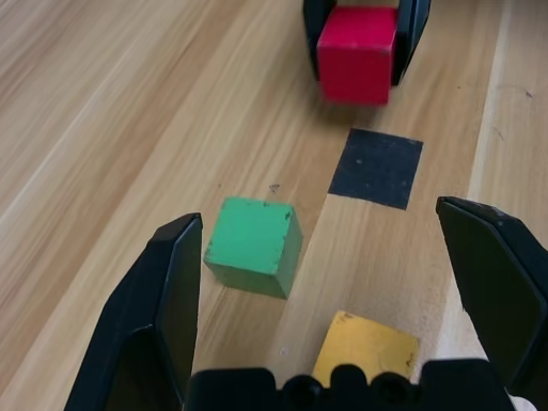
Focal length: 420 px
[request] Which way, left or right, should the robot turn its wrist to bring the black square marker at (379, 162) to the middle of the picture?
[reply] right
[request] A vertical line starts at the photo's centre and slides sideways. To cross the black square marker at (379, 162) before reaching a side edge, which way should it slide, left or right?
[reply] right
